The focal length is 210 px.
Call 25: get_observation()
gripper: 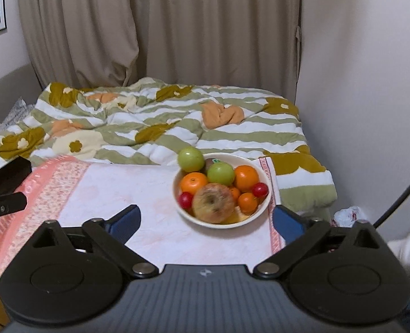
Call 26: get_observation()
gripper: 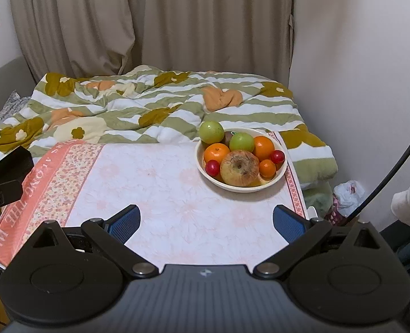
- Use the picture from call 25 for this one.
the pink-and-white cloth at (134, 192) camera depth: 450 mm
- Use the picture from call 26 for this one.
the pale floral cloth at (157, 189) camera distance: 425 mm
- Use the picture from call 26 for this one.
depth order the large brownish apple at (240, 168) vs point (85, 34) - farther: point (85, 34)
